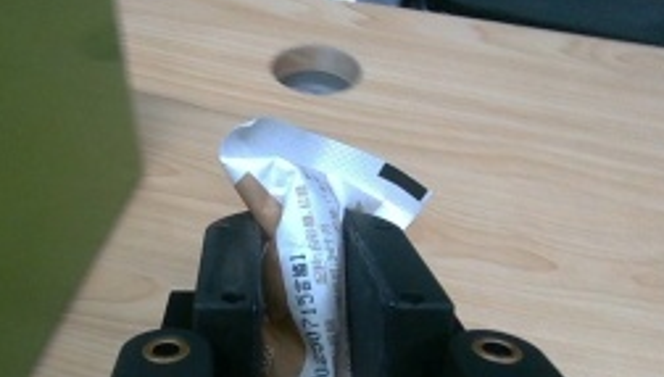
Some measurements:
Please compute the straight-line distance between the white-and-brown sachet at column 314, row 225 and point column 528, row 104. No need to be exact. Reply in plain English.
As the crow flies, the white-and-brown sachet at column 314, row 225 to point column 528, row 104 is 0.25 m.
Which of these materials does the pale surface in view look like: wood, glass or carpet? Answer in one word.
Wood
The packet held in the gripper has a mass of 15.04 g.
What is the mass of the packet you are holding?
15.04 g
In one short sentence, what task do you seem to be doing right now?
I seem to be picking up or moving a small packet with my gripper.
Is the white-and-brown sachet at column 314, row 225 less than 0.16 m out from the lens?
yes
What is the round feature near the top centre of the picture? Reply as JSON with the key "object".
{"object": "round hole in the wooden surface"}
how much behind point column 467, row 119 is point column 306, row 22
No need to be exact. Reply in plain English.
In this image, point column 306, row 22 is behind point column 467, row 119 by roughly 0.06 m.
